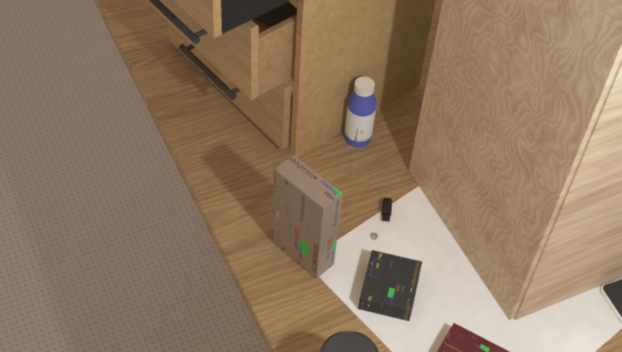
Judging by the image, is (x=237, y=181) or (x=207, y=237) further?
(x=207, y=237)

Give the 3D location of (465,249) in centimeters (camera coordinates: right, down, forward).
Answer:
(22.5, 10.7, 137.2)

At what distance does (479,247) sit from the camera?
132.8 centimetres

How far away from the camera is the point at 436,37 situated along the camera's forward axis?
1256 mm

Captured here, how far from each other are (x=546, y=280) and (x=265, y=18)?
567 mm

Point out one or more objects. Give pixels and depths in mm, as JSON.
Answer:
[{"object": "bottle", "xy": [361, 114], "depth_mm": 1444}]

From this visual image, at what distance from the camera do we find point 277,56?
51.62 inches

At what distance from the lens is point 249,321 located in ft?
7.552

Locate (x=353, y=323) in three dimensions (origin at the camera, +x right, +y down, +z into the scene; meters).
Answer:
(0.059, 0.204, 1.299)

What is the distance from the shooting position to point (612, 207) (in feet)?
3.848

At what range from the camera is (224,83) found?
152.6 centimetres

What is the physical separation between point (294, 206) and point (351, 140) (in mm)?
264

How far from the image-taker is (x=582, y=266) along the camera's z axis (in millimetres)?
1273

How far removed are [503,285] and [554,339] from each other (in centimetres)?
10.2

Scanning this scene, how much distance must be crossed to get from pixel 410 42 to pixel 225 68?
0.317m

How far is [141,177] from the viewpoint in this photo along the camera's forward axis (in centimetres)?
257.3

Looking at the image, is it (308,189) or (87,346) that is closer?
(308,189)

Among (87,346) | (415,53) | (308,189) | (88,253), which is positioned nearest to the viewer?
(308,189)
